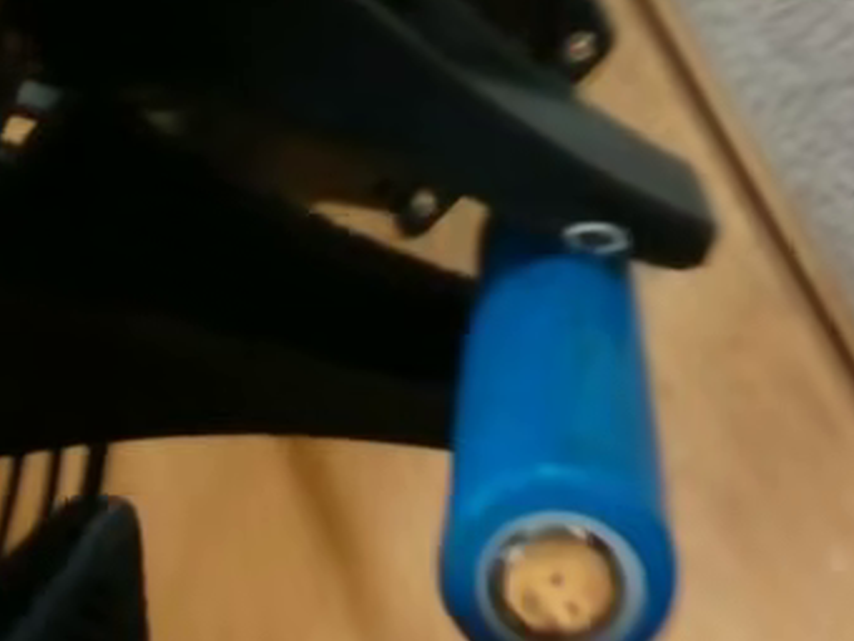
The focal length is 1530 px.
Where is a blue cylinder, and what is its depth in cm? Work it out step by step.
Pixel: (556, 546)
Endpoints: (453, 443), (658, 464)
Span in pixels = sqrt((658 - 453)^2 + (464 - 443)^2) = 206 px
True span: about 1.7 cm
Distance = focal length * true span / span in pixels = 1530 * 1.7 / 206 = 12.6 cm
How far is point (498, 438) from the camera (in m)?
0.123
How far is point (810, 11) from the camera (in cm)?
35.4
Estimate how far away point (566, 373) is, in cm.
13.0
